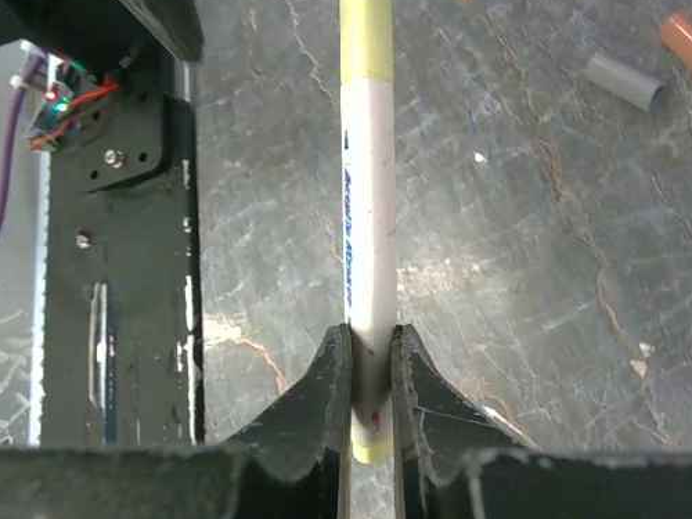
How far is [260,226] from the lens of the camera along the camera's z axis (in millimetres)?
316

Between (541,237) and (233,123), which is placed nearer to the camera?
(541,237)

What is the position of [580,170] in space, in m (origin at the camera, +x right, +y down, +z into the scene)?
(0.097, -0.037, 0.242)

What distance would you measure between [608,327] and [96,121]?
1.052 feet

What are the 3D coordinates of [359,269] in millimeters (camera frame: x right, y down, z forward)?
(3, 2, 141)

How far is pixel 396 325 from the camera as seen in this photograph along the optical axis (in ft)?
0.464

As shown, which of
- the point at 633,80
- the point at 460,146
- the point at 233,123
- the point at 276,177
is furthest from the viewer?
the point at 233,123

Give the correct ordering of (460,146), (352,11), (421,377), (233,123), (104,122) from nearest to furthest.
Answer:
(421,377) < (352,11) < (460,146) < (233,123) < (104,122)

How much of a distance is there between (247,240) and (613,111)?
0.187 metres

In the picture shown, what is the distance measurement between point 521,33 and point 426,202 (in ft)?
0.285

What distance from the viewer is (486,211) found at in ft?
0.847

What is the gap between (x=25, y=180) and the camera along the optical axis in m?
0.417

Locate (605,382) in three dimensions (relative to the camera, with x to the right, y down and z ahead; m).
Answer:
(0.099, 0.047, 0.221)

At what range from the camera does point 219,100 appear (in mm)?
349

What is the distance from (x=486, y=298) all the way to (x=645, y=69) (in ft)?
0.373

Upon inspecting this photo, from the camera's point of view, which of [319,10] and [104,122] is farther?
[104,122]

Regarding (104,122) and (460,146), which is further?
(104,122)

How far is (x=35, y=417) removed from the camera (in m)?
0.365

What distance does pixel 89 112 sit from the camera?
38.6 cm

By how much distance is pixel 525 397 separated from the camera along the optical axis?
0.235 m

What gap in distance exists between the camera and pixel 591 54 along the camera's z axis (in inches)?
9.83

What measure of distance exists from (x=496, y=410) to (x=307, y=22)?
0.739 ft

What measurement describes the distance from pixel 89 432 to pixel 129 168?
0.152m
